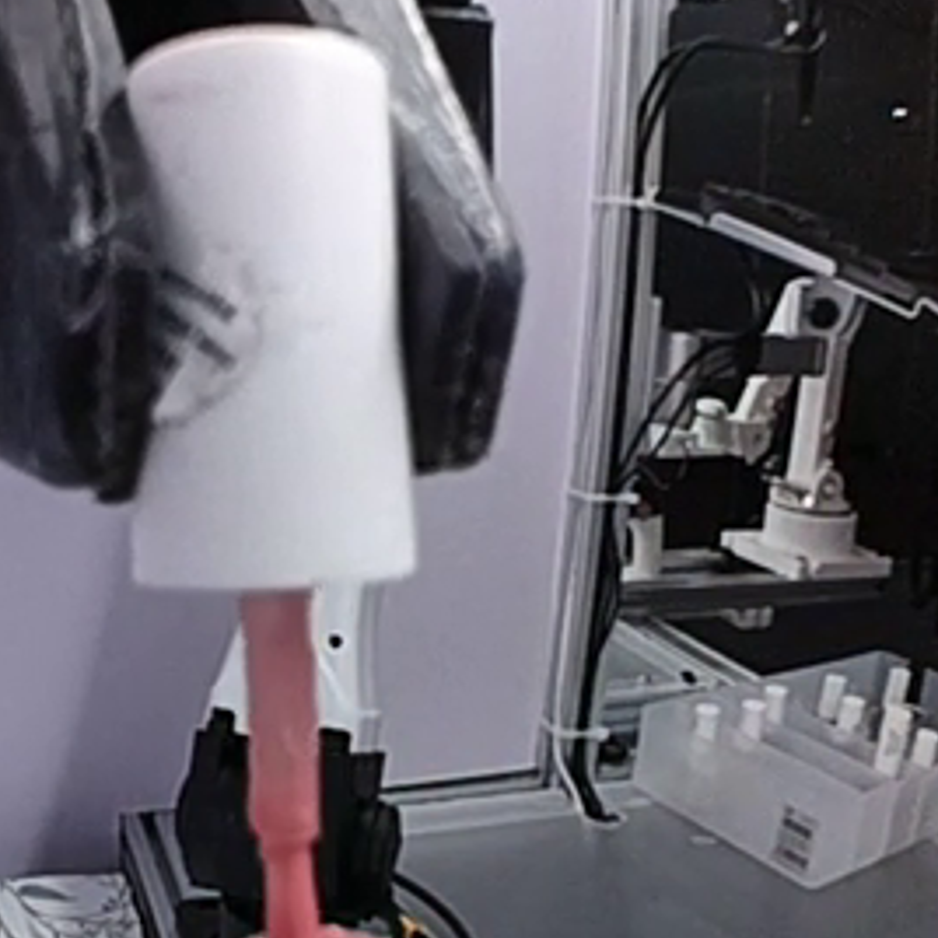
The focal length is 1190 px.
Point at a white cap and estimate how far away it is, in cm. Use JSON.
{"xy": [274, 488], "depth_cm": 6.2}
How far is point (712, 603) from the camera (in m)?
1.211
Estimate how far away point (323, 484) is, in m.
0.062
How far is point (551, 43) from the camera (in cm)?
66.1
